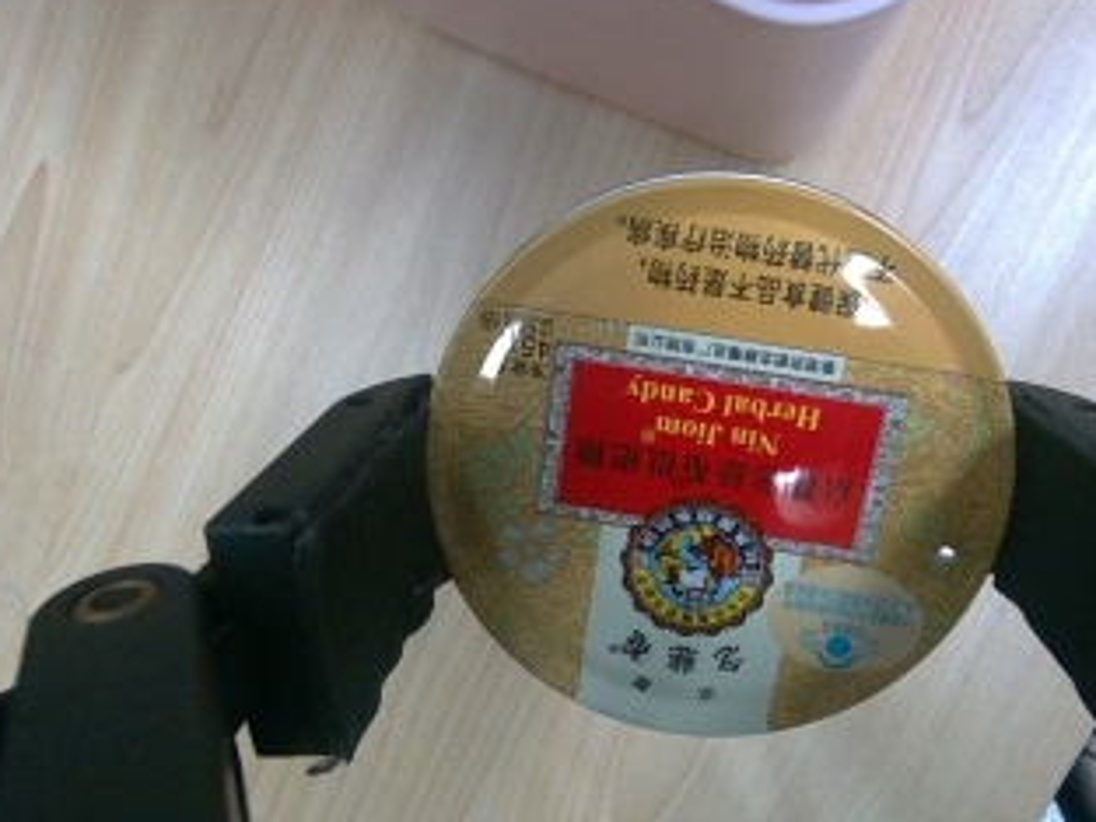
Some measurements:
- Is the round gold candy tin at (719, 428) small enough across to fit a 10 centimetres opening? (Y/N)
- Y.
